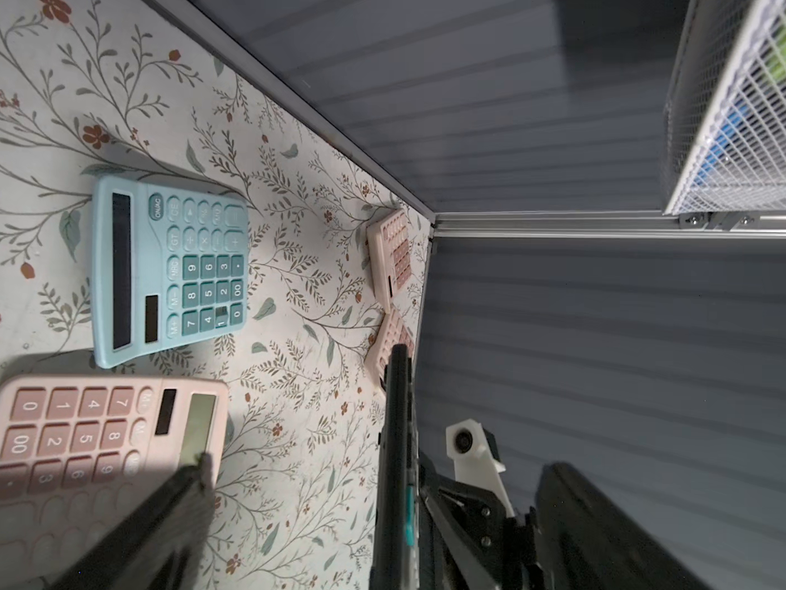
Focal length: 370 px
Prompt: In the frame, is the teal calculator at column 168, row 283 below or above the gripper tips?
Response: Above.

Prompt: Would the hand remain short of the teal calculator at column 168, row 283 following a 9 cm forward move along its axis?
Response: Yes.

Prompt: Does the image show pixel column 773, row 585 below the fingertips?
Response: Yes.

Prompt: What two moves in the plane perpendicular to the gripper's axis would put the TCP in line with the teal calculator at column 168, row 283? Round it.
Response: Left: 16 cm / down: 5 cm.

